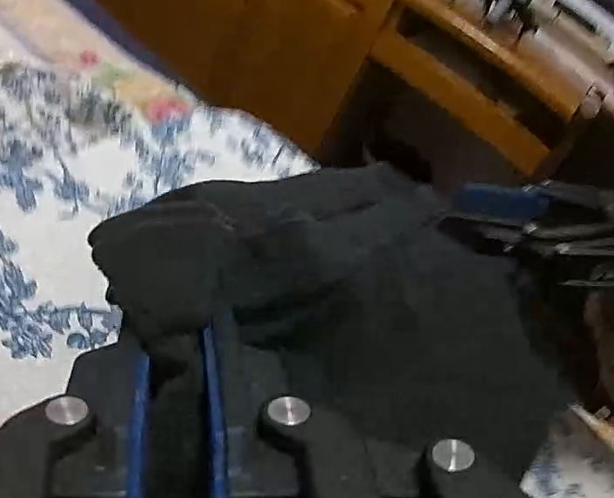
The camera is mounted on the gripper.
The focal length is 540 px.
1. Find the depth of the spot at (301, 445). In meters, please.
The distance from the camera to the spot at (301, 445) is 0.076 m.
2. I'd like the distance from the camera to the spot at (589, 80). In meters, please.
From where the picture was taken, the spot at (589, 80) is about 1.254 m away.
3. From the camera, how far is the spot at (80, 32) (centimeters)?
The spot at (80, 32) has a depth from the camera of 84.7 cm.
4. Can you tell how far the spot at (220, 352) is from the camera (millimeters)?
The spot at (220, 352) is at a depth of 97 mm.
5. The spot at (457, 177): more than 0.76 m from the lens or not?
Yes
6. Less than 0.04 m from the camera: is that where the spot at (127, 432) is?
No
